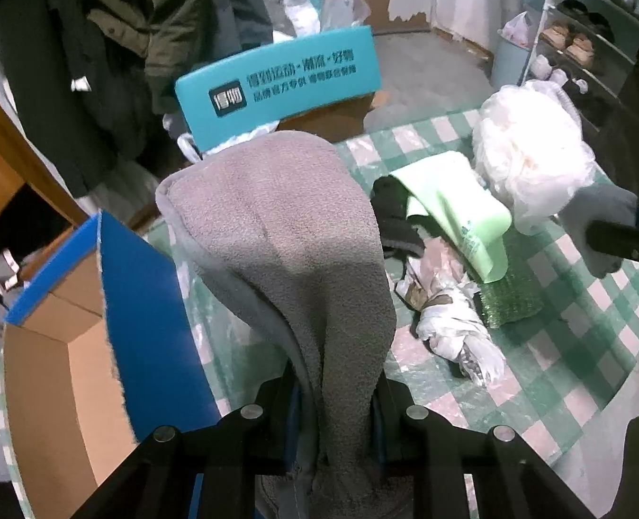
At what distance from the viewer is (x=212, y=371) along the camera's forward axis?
221 mm

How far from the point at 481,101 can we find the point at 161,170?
1.19 m

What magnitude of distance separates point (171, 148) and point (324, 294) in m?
0.81

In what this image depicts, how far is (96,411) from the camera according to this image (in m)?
0.23

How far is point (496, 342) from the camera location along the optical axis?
0.22 metres

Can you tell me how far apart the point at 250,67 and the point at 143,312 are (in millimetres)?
385

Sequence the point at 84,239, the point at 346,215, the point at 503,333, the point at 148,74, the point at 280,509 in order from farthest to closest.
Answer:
the point at 148,74, the point at 503,333, the point at 84,239, the point at 346,215, the point at 280,509

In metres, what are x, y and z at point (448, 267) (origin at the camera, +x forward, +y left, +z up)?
(0.233, -0.111, -0.005)

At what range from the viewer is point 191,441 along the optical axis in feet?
0.22

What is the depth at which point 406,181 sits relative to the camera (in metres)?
0.26

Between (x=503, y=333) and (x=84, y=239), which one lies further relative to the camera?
(x=503, y=333)

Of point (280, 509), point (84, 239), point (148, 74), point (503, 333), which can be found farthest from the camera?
point (148, 74)

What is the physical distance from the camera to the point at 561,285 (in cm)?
23.2

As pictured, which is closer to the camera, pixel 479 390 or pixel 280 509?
pixel 280 509

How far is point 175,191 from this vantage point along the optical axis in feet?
0.45

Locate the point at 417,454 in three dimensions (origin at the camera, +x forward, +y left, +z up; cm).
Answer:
(6.1, -2.6, -5.2)

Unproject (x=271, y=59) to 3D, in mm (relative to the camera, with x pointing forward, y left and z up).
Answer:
(373, 78, 315)

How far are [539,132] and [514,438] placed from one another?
25.0 cm

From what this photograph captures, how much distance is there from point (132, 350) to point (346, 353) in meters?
0.14

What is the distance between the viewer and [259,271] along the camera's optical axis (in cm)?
11.0

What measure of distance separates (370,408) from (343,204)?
0.281 feet

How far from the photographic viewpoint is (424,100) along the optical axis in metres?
0.94

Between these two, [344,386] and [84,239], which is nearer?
[344,386]
